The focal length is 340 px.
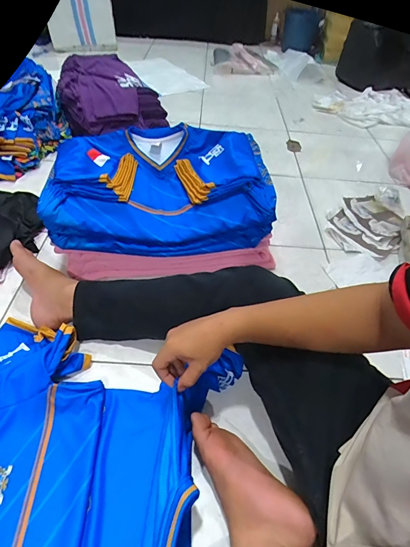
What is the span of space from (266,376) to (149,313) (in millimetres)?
281

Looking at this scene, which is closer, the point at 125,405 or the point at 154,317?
the point at 125,405

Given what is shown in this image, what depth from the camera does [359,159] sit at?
1727mm

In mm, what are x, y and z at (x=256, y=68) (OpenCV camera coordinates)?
(329, -1301, 2131)

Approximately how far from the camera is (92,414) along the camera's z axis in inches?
23.68

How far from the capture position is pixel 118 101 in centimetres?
121.4

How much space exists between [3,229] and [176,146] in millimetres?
485

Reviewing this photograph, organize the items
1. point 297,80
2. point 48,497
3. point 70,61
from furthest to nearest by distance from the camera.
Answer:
point 297,80, point 70,61, point 48,497

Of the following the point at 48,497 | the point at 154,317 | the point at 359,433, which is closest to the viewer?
the point at 359,433

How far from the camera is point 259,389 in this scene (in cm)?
55.6

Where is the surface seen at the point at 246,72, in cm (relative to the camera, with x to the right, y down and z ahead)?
(24.0, -115.0, 192.2)

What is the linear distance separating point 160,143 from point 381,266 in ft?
2.279

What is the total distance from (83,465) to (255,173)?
0.674m

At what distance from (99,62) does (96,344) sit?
1.325 meters

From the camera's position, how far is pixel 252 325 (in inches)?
19.56

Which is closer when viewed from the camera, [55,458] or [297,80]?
[55,458]

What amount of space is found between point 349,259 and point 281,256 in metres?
0.206

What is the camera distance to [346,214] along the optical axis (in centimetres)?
110.3

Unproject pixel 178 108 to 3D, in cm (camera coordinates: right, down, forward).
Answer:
(-12.9, -81.2, 165.6)

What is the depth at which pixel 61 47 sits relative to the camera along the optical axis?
2035 mm

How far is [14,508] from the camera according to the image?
1.699 ft

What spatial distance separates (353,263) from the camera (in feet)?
3.114

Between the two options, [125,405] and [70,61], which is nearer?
[125,405]
